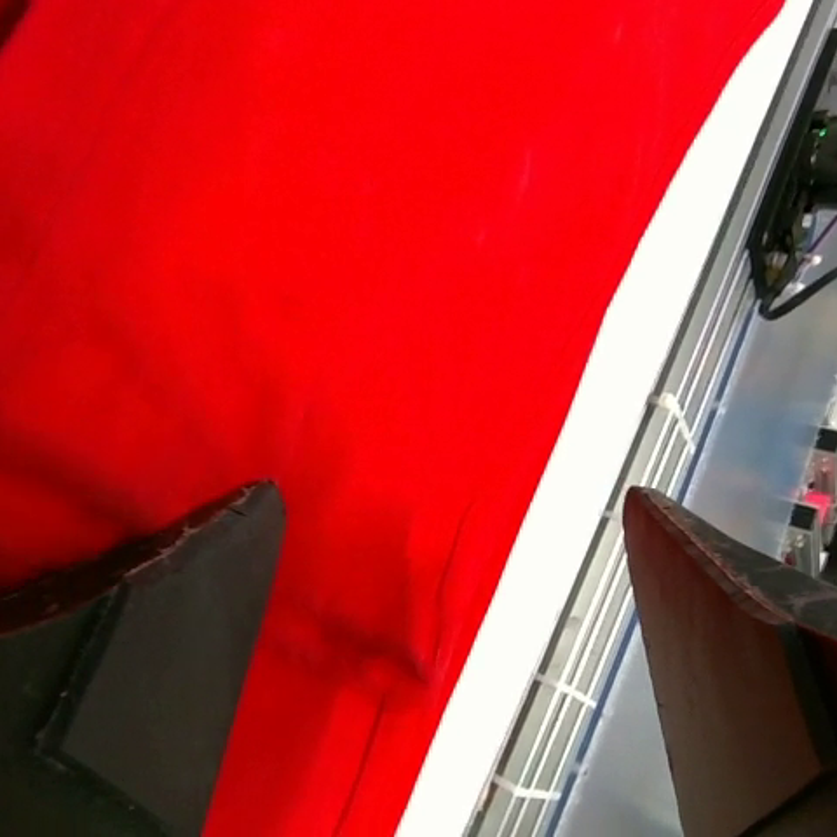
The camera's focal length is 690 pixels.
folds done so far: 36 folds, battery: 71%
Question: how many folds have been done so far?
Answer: 36 folds

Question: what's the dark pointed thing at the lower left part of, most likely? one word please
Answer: gripper

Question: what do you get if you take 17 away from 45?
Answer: taking 17 away from 45 leaves 28.

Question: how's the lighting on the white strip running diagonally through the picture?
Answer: very bright, blown out

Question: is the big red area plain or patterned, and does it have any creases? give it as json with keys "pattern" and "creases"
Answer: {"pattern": "plain", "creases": true}

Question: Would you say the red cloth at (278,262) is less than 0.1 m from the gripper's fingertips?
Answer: Yep

